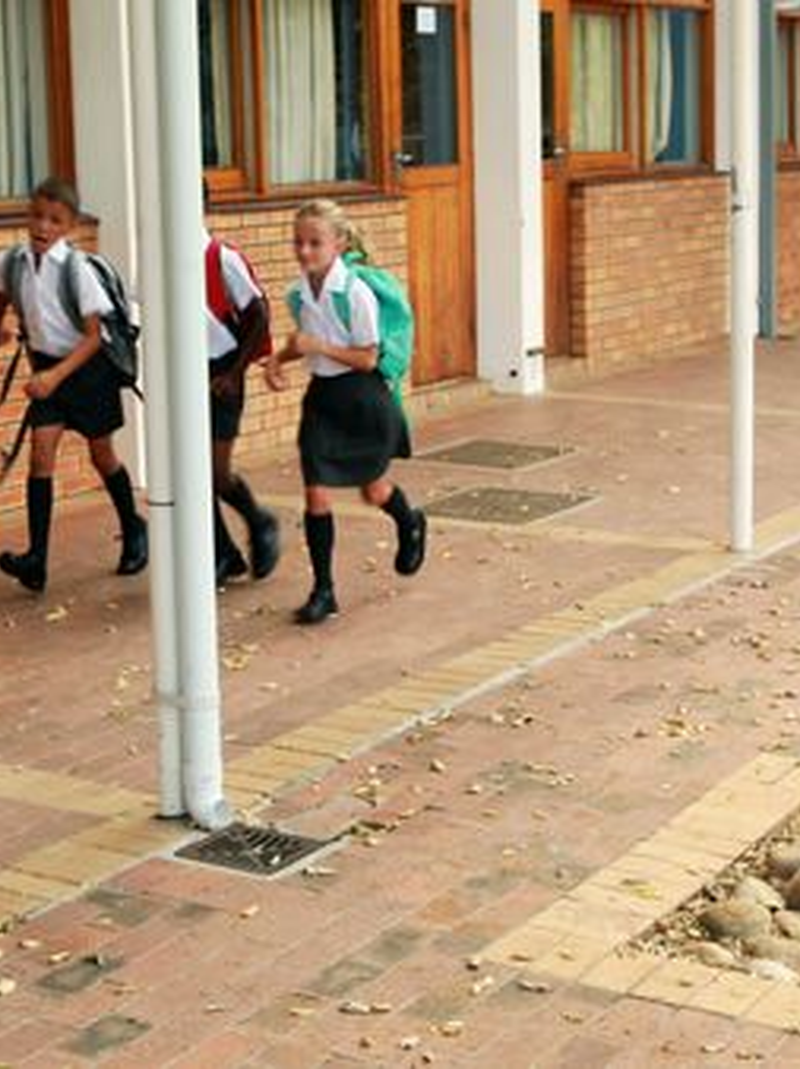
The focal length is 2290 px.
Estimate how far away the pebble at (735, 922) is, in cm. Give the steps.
Endpoints: (697, 920), (772, 920)
Real span ~ 16.5 cm
Span in the image = 772 - 697 = 75 px
Depth = focal length * real span / span in the image = 2290 * 16.5 / 75 = 503.8 cm
